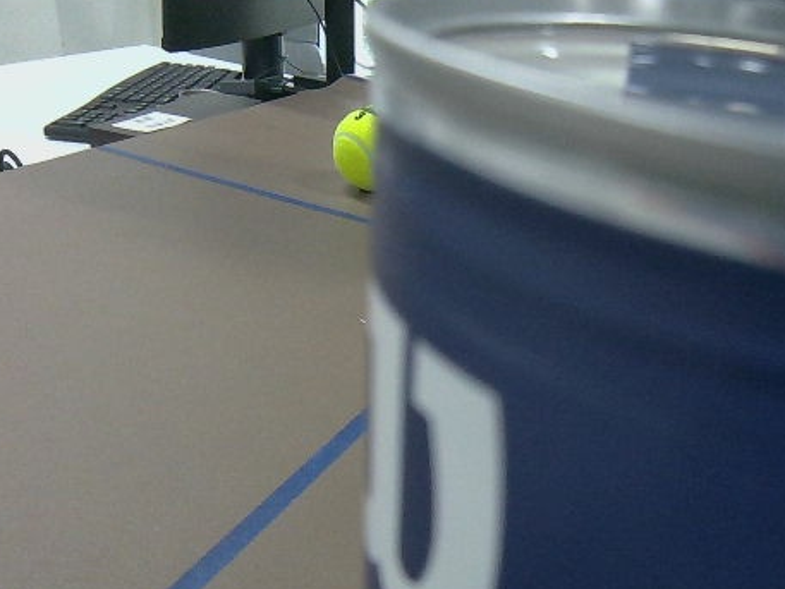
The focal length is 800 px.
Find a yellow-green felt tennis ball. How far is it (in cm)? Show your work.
Pixel: (354, 134)
Edge pixels: (354, 110), (354, 186)
Size in pixels = 186 - 110 = 76 px
True size ≈ 5.8 cm
Distance = focal length × true size / size in pixels = 800 × 5.8 / 76 = 61.1 cm
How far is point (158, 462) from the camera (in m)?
0.339
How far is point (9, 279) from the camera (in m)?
0.461
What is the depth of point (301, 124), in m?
0.809
